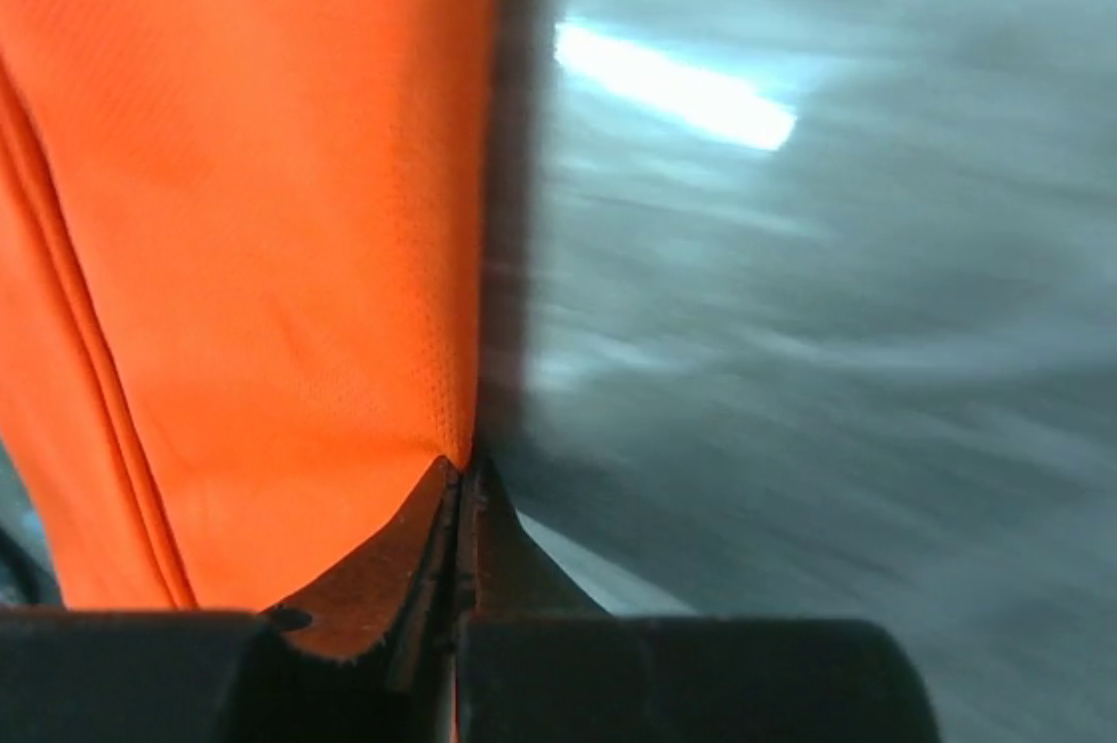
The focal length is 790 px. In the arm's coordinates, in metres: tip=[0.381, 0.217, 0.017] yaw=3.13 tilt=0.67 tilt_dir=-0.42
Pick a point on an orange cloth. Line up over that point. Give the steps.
Orange cloth: pixel (172, 134)
Going straight down, the gripper lands at: (469, 468)
Offset right in the image: about -0.075 m
Offset up in the image: about 0.050 m
Image right, in the arm's axes = (cos(yaw), sin(yaw)) = (cos(3.13), sin(3.13)) = (-1.000, 0.012)
Image up, in the arm's axes = (-sin(yaw), cos(yaw)) = (-0.012, -1.000)
Move = offset right * image right + offset up * image up = -0.075 * (-1.000, 0.012) + 0.050 * (-0.012, -1.000) = (0.074, -0.051) m
Goal = tip + move = (0.381, 0.217) + (0.074, -0.051) = (0.455, 0.166) m
Distance to move = sqrt(0.074^2 + (-0.051)^2) = 0.090 m
Lined up before the move (within 0.02 m)? 0.090 >= 0.02, so no
